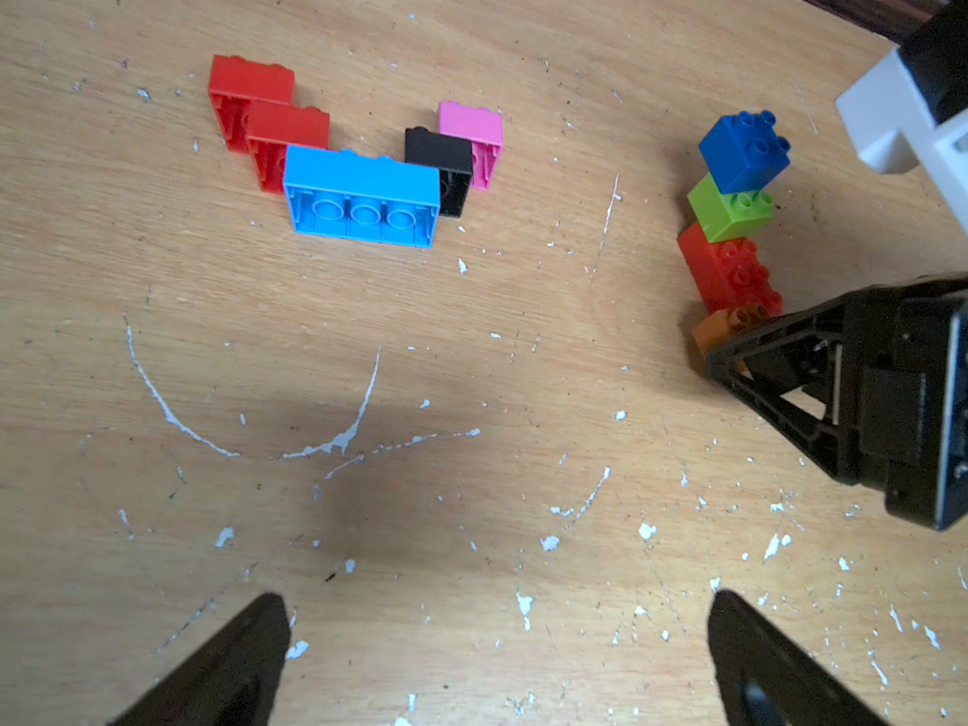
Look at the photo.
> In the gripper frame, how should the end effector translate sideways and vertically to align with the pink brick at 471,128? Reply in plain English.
The sideways and vertical offset from the gripper's axis to the pink brick at 471,128 is 0.7 centimeters left and 9.0 centimeters up.
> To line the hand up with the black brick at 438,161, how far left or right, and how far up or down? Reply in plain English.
Centering the claw on the black brick at 438,161 means moving it 2.2 centimeters left and 7.7 centimeters up.
